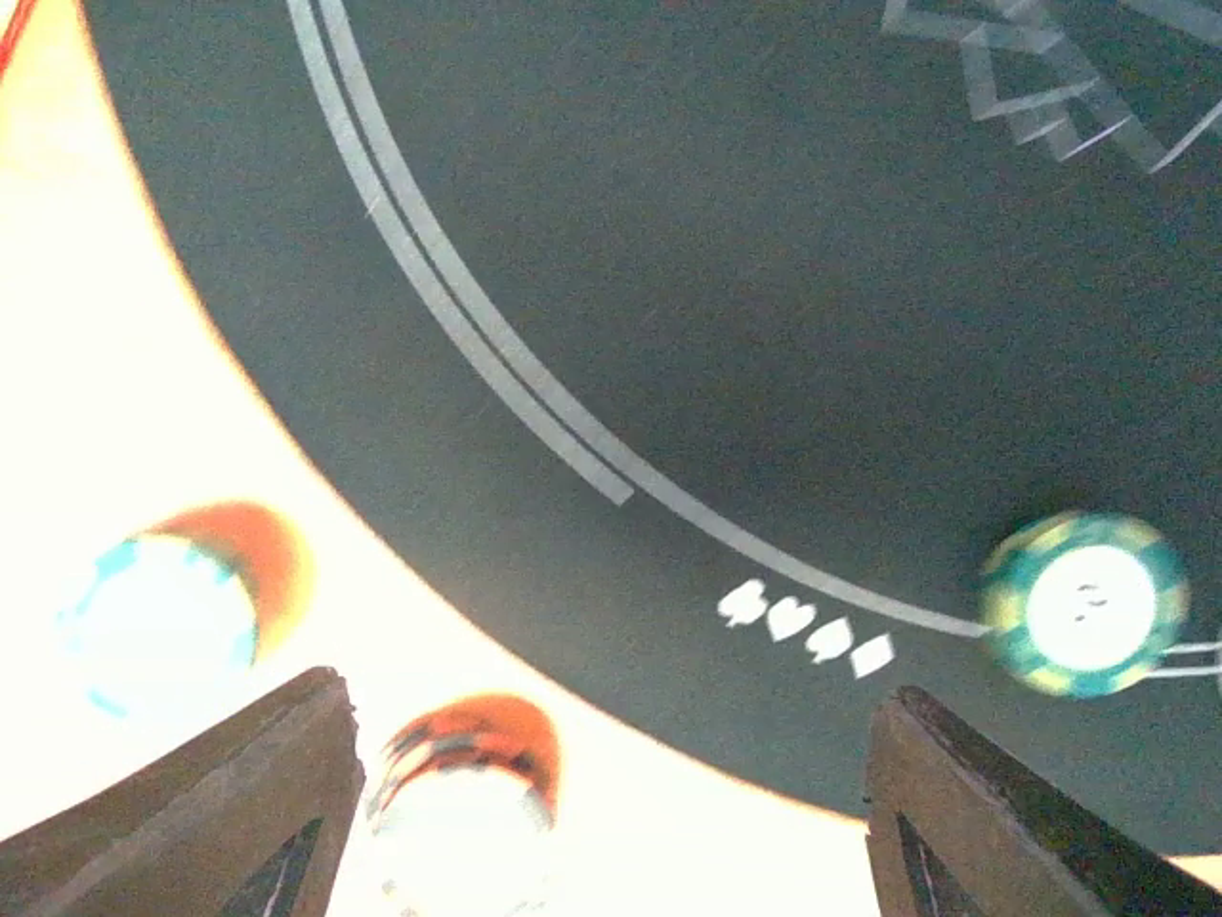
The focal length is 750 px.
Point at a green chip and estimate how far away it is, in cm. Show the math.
Pixel: (1083, 591)
Edge pixels: (1085, 514), (1085, 696)
Apparent size = 696 - 514 = 182 px
True size ≈ 4.0 cm
Distance from the camera = focal length · true size / apparent size = 750 · 4.0 / 182 = 16.5 cm
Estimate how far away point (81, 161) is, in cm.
16.3
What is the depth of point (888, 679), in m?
0.173
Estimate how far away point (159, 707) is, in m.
0.149
